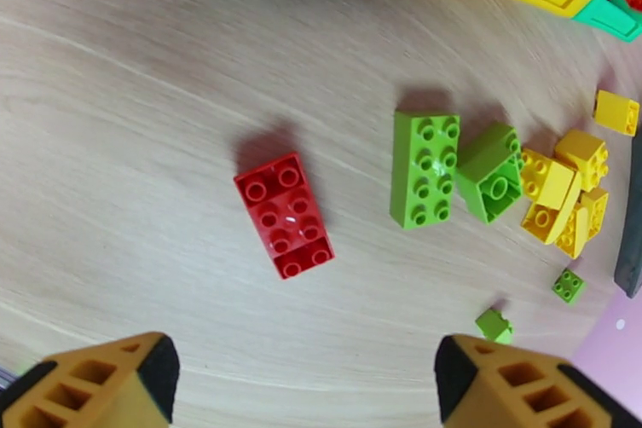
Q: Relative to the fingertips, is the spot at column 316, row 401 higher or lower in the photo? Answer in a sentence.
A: The spot at column 316, row 401 is lower in the photo.
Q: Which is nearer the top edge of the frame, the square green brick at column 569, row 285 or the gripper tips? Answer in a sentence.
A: The square green brick at column 569, row 285 is nearer the top of the frame than the gripper tips.
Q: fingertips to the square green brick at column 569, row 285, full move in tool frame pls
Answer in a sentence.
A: Move 0.296 m right, 0.157 m down and 0.151 m forward.
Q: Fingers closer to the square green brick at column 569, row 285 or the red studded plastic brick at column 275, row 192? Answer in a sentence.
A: The red studded plastic brick is the closer one.
